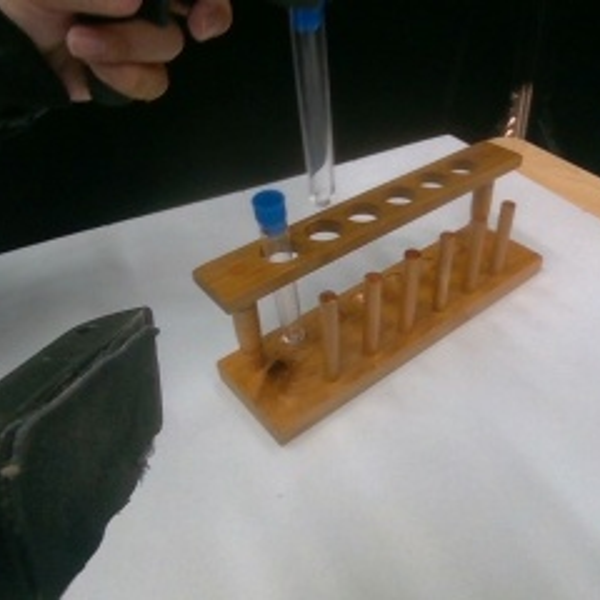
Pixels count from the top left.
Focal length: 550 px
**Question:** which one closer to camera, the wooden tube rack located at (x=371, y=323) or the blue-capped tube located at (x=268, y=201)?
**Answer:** That would be the blue-capped tube.

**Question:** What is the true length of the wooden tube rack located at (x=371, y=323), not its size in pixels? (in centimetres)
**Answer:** Around 20.8 cm, longest side.

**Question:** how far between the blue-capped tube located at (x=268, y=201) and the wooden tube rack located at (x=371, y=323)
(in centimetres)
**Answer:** Just about 9.5 cm.

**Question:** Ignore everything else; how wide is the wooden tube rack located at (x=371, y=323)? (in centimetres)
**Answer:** Somewhere near 10.2 cm.

